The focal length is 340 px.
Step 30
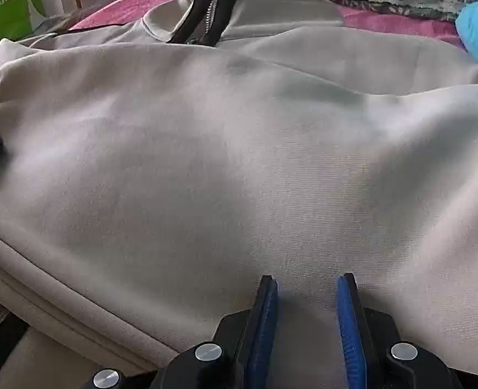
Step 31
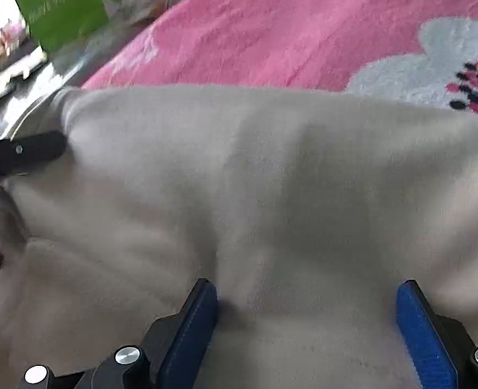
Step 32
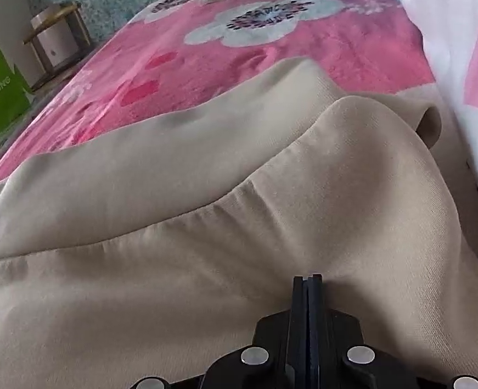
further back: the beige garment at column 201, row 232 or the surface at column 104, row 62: The surface at column 104, row 62
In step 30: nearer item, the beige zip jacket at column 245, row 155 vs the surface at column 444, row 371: The surface at column 444, row 371
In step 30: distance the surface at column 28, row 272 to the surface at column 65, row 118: 11.0 centimeters
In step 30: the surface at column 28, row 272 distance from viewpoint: 11.8 centimeters
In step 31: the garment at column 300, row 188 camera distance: 13.3 centimeters
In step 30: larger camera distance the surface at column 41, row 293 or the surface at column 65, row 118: The surface at column 65, row 118
